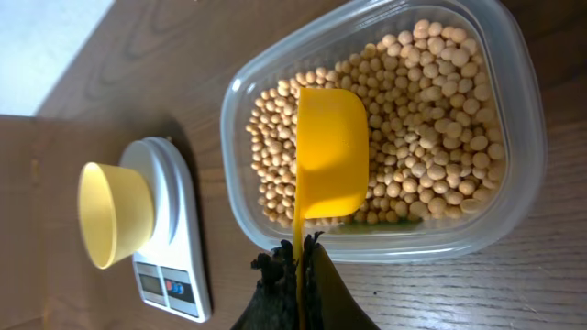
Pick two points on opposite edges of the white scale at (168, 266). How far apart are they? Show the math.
True size ≈ 21.7 cm
Opposite edges: (150, 138), (175, 313)
Apparent size = √((175 - 150)² + (313 - 138)²) = 177 px
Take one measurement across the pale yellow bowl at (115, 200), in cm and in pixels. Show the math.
True size ≈ 10.1 cm
Opposite edges: (116, 167), (116, 261)
Apparent size = 261 - 167 = 94 px
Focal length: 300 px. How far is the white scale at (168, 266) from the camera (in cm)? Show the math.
Distance = focal length · true size / apparent size = 300 · 21.7 / 177 = 36.8 cm
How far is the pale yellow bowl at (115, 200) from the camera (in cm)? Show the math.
Distance = focal length · true size / apparent size = 300 · 10.1 / 94 = 32.2 cm
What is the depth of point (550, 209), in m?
0.15
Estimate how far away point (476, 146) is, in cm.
12.3
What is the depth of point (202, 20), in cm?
33.3
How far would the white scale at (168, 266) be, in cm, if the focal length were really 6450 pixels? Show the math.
Distance = focal length · true size / apparent size = 6450 · 21.7 / 177 = 790.8 cm
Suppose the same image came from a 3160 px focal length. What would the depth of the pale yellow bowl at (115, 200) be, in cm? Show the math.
Distance = focal length · true size / apparent size = 3160 · 10.1 / 94 = 339.5 cm
